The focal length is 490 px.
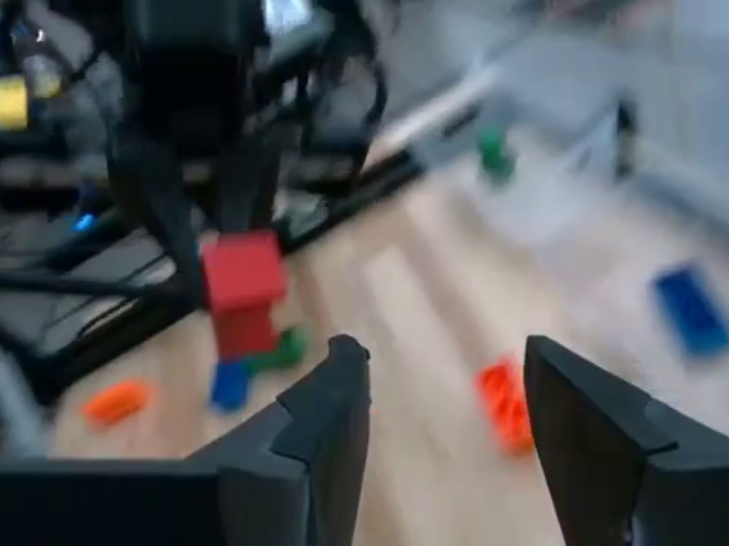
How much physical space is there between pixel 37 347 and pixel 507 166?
64.3 centimetres

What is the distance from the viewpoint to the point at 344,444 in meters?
0.083

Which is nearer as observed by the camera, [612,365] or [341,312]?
[612,365]

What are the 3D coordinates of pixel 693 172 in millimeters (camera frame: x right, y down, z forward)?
(301, -92, 435)

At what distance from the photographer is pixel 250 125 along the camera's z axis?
0.261m

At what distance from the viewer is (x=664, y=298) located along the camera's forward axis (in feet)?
1.107

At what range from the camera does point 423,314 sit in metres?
0.481

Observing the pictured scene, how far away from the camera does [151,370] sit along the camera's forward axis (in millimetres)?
642

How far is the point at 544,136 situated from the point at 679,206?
196mm

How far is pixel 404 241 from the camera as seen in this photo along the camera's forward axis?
579 mm

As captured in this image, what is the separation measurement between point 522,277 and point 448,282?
0.076 m

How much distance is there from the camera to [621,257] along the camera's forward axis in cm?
41.1

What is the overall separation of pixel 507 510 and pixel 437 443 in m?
0.075

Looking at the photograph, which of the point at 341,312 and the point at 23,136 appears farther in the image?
the point at 341,312

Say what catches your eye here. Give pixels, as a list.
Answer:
- red block [244, 289]

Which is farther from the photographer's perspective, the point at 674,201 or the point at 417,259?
the point at 417,259

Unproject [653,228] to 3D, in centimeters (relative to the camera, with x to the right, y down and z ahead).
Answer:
(25.1, -3.8, 41.5)

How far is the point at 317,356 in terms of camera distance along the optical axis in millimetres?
512
